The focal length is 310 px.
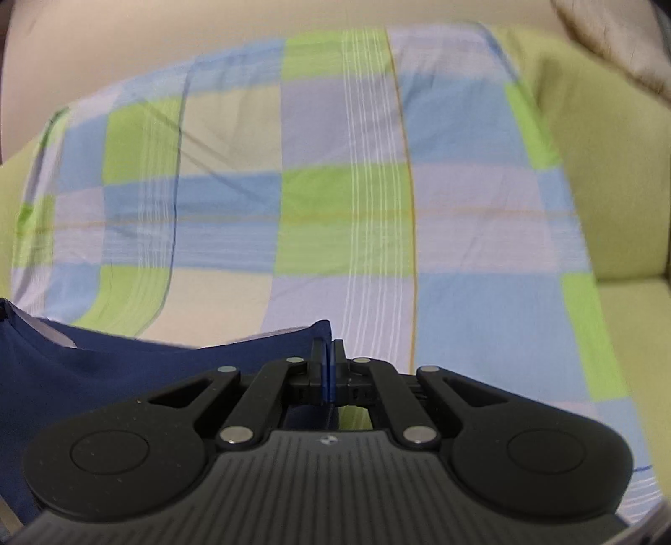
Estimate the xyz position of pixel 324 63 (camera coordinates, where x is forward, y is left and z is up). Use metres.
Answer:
(0.400, 0.002, 0.308)

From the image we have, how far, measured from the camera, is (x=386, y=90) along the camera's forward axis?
384mm

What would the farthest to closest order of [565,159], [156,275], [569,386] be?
1. [156,275]
2. [565,159]
3. [569,386]

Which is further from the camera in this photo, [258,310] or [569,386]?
[258,310]

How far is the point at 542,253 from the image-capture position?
295 mm

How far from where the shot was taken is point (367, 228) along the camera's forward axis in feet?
1.230

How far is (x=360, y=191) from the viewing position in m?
0.387

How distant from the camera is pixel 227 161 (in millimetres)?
428

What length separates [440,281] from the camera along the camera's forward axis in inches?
12.82

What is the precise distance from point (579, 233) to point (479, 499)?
38.0 cm

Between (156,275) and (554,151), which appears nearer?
(554,151)

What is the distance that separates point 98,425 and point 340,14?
0.837 metres

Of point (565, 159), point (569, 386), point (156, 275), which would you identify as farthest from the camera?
point (156, 275)

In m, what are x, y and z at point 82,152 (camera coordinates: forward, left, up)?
(0.454, 0.483, 0.231)

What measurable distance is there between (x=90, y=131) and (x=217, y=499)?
0.686 m

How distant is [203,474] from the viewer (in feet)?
0.137

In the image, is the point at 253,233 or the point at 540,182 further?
the point at 253,233

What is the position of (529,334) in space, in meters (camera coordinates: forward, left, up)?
(0.257, -0.198, -0.063)

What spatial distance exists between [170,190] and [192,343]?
0.245 m

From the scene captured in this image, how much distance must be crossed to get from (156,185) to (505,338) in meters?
0.519

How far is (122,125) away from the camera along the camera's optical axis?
0.439m

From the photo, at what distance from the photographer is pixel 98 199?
456 millimetres

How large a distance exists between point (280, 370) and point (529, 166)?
39.4 cm
